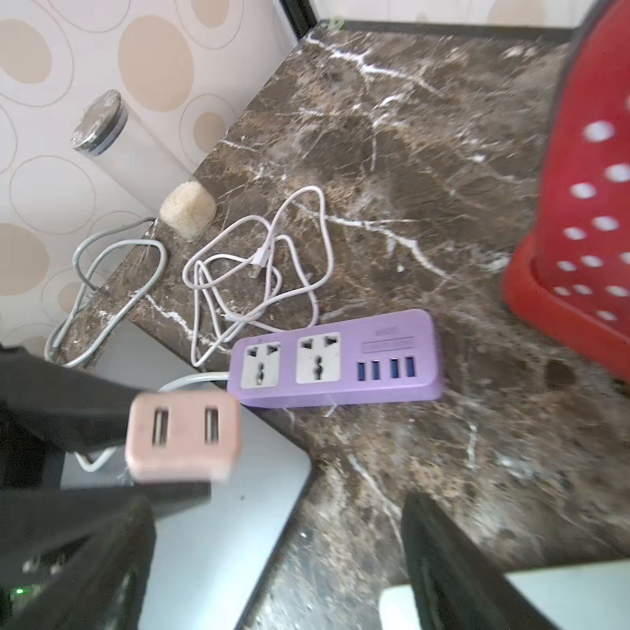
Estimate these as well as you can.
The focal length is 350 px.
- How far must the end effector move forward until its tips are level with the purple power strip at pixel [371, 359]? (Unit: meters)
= 0.134
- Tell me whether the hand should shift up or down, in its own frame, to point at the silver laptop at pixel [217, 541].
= down
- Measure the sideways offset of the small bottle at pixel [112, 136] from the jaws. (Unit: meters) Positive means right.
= -0.162
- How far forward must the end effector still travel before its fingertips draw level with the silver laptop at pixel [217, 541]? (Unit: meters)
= 0.097
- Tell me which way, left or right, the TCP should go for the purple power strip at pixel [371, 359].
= right
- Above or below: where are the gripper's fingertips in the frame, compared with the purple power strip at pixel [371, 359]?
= Below
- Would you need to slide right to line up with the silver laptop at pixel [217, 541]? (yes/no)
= No
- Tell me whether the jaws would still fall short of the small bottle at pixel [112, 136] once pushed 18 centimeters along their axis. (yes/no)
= Yes
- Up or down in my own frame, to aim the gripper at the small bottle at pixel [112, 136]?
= up
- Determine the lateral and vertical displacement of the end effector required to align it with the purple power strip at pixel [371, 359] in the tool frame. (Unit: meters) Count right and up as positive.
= (0.061, -0.043)
